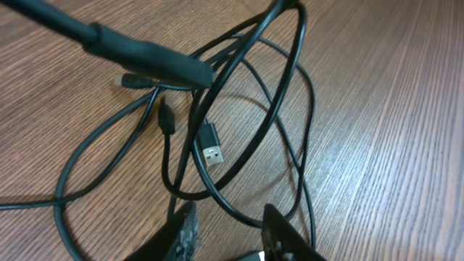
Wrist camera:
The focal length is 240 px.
Prompt: Is the USB plug at pixel x=208, y=140 on the gripper's right or left side?
Response: left

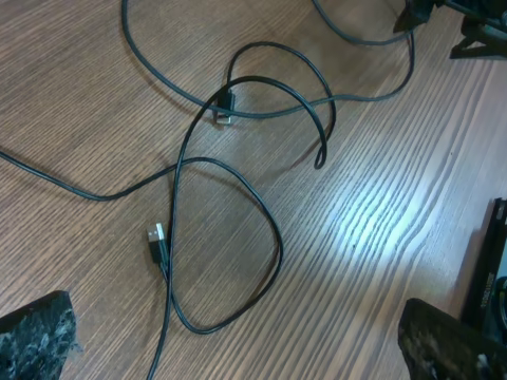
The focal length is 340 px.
Prompt: Is the small plug at pixel x=227, y=98 on the gripper's right or left side?
Response: left

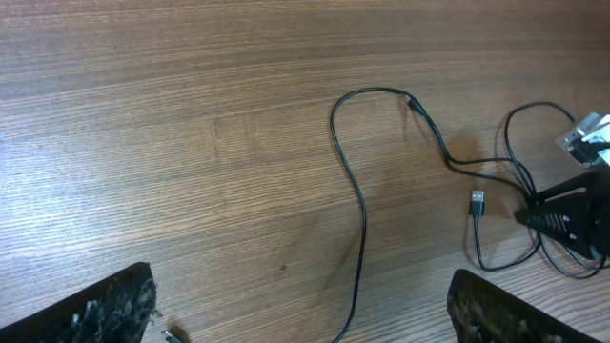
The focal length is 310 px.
Prompt: Is the small plug at pixel x=477, y=200 on the gripper's right or left side?
Response: right

